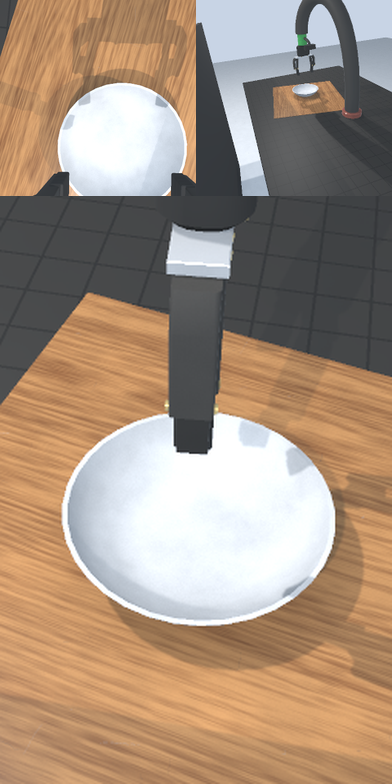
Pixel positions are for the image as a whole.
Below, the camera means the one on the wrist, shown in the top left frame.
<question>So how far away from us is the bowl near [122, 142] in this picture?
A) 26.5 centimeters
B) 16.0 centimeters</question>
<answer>A</answer>
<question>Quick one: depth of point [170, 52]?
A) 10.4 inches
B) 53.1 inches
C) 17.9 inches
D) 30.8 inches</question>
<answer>A</answer>
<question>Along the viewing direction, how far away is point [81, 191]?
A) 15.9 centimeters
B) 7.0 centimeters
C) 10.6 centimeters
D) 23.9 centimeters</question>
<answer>D</answer>
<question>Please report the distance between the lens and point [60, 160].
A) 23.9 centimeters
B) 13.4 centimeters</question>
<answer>A</answer>
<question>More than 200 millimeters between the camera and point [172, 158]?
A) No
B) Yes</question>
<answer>B</answer>
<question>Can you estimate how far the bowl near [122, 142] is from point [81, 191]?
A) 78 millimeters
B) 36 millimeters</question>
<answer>A</answer>
